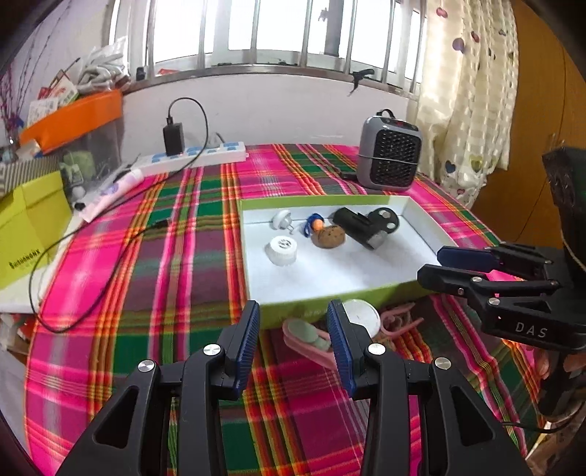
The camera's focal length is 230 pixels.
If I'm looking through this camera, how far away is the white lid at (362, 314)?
roughly 156mm
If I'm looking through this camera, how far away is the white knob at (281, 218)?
roughly 253mm
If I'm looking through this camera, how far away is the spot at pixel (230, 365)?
roughly 72mm
